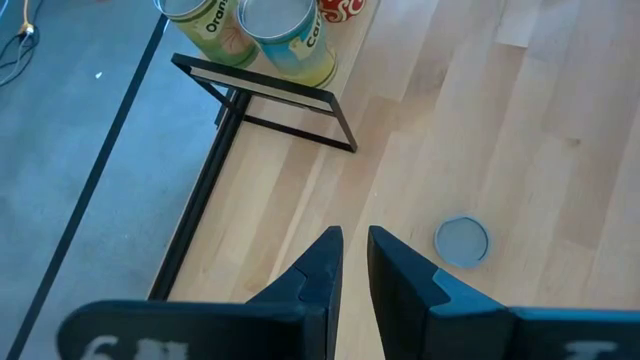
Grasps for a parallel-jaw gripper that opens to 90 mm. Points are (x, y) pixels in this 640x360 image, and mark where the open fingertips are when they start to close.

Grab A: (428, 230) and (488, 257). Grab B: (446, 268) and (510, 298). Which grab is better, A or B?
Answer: A

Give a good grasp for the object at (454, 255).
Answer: [[450, 211], [469, 275]]

